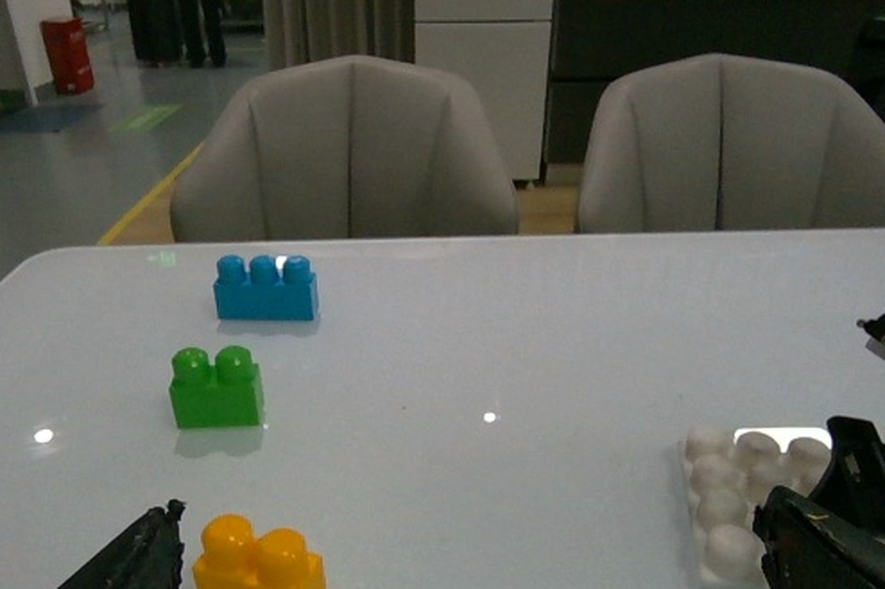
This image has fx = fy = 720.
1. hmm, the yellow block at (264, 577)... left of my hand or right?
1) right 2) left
2)
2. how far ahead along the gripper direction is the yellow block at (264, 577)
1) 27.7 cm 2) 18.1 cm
2)
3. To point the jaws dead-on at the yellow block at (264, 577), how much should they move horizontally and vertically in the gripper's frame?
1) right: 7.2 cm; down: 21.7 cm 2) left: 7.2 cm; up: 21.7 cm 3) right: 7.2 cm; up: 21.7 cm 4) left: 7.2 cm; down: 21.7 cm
4)
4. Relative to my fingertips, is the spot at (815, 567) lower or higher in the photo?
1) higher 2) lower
2)
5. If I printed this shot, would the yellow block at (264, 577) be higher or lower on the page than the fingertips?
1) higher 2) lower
2)
